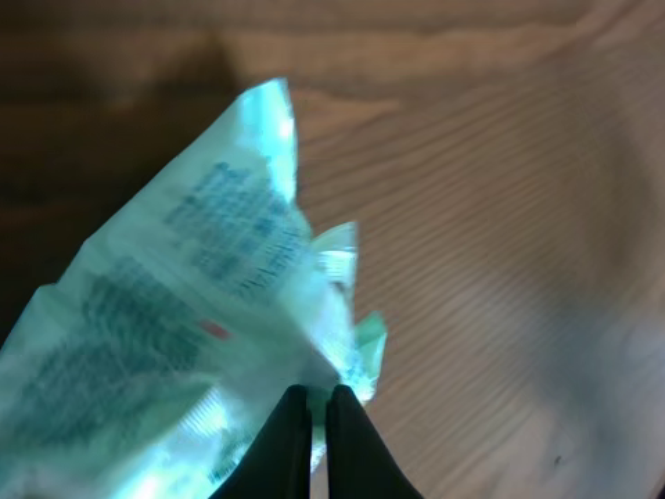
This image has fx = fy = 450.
When you look at this picture and think about how far things are from the camera, which would you say is nearer, the surface at (x=506, y=168) or the surface at (x=211, y=433)?
1. the surface at (x=506, y=168)
2. the surface at (x=211, y=433)
2. the surface at (x=211, y=433)
Of the surface at (x=437, y=456) and the surface at (x=293, y=449), which is a longer way from the camera?
1. the surface at (x=293, y=449)
2. the surface at (x=437, y=456)
2. the surface at (x=437, y=456)
Distance from camera to the surface at (x=618, y=325) minus distance to the surface at (x=245, y=35): what is it?
1. 7.3 inches
2. 3.9 inches
3. 2.1 inches
1. 7.3 inches
Say whether the surface at (x=326, y=39) is located less than 2 inches from the camera that shot this.
1. Yes
2. No
2. No
What is the distance between the surface at (x=211, y=433) and the surface at (x=437, y=456), measured point to point?
1. 10.2 inches
2. 2.3 inches
3. 1.1 inches
4. 4.9 inches
4. 4.9 inches
